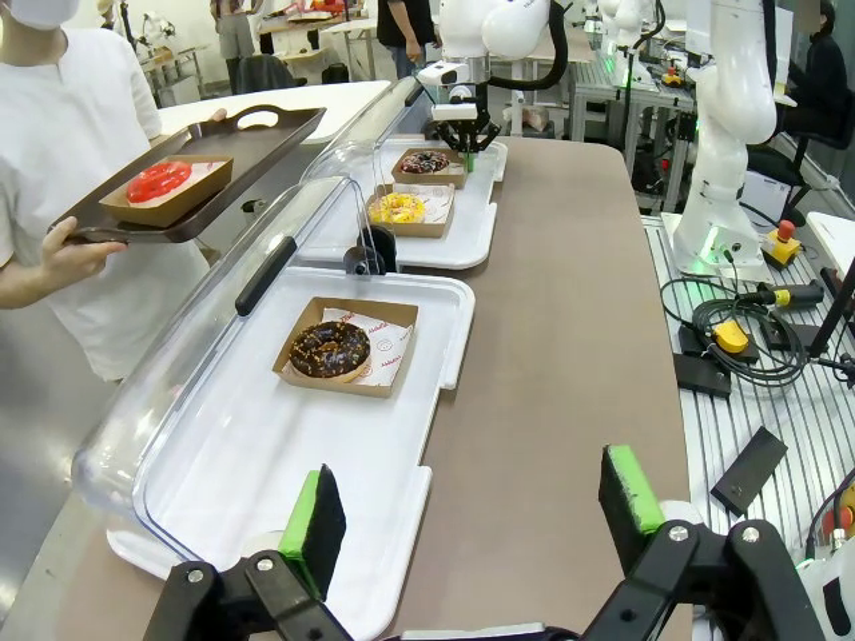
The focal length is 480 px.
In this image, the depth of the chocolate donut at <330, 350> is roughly 0.539m.
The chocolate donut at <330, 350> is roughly 0.089m across.
